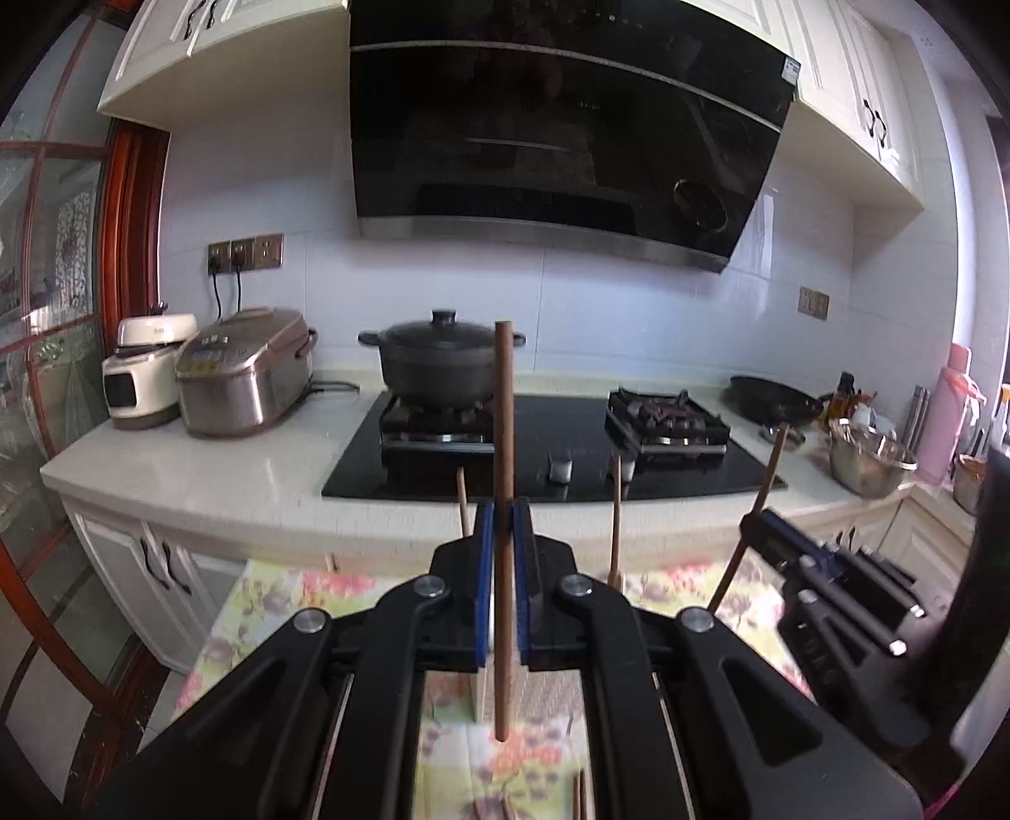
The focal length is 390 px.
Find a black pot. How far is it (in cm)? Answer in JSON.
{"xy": [440, 363], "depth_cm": 59.1}
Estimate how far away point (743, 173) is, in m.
0.624
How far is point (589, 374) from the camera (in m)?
1.027
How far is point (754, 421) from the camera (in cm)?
89.3
